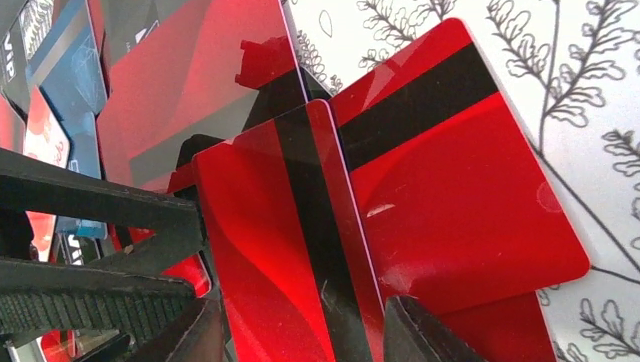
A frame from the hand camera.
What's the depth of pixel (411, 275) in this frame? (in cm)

9.6 cm

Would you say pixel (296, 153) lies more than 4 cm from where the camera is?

Yep

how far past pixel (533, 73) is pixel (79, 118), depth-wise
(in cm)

10.6 cm

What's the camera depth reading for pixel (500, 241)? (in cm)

8.4 cm

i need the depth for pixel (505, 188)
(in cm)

8.3 cm

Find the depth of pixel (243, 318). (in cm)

13.1 cm

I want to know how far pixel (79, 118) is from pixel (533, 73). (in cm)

18.0 cm

